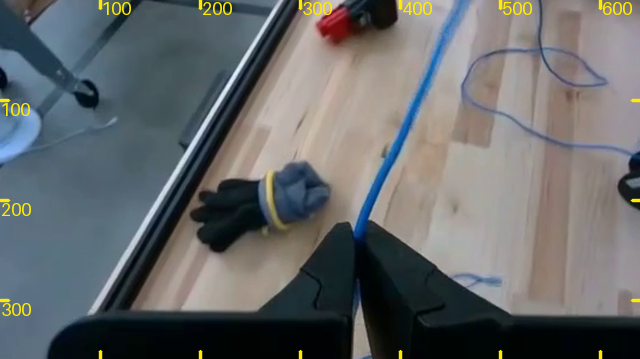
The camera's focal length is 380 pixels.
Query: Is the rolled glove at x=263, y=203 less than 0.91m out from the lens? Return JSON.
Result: {"value": true}
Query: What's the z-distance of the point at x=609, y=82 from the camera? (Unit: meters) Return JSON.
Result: {"value_m": 0.46}
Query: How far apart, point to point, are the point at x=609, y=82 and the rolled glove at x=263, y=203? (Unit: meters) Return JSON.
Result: {"value_m": 0.44}
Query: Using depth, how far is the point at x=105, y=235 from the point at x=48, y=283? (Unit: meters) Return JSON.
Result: {"value_m": 0.23}
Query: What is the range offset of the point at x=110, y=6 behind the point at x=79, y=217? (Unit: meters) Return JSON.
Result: {"value_m": 0.63}
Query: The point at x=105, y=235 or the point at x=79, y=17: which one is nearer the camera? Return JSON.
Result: {"value": "point at x=105, y=235"}
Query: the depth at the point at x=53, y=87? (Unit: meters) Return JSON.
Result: {"value_m": 1.78}
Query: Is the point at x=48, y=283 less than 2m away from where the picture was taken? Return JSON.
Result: {"value": true}
